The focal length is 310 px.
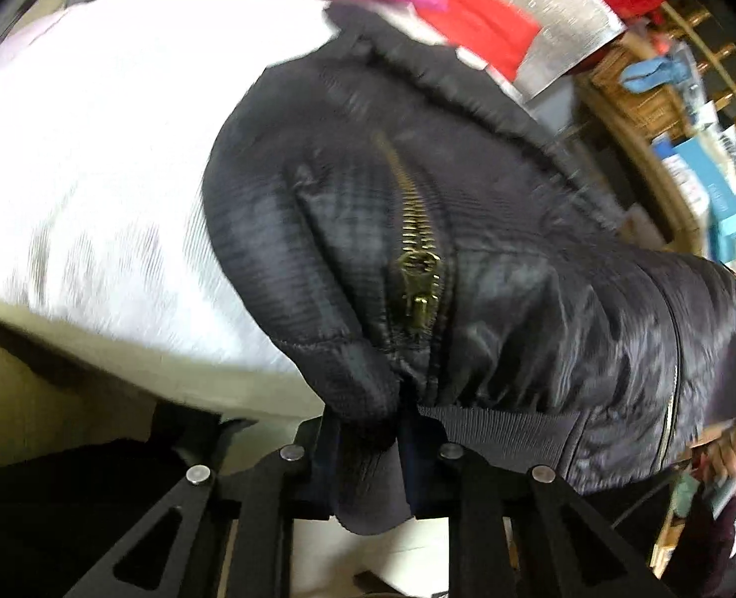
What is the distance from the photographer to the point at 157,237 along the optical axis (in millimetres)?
100

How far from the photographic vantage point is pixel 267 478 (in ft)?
0.20

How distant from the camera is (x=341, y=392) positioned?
0.295 feet

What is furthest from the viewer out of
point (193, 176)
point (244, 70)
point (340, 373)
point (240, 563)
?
point (244, 70)

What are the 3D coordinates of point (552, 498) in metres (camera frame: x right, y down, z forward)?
(0.043, 0.045, 0.050)

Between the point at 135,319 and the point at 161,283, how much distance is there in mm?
19

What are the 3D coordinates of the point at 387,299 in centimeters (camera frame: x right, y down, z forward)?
(0.6, 0.0, 9.8)

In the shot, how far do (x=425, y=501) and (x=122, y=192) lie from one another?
156mm

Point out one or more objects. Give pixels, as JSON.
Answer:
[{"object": "black jacket", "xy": [465, 271]}]

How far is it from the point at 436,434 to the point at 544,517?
0.04 m

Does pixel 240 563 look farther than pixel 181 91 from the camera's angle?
No

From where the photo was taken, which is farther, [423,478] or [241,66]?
[241,66]

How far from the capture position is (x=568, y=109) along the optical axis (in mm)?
888

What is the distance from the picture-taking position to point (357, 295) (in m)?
0.10

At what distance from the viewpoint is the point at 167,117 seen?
11.1 cm

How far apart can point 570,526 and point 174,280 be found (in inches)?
5.71

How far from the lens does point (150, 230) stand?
0.10m

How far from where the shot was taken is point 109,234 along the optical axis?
90 millimetres
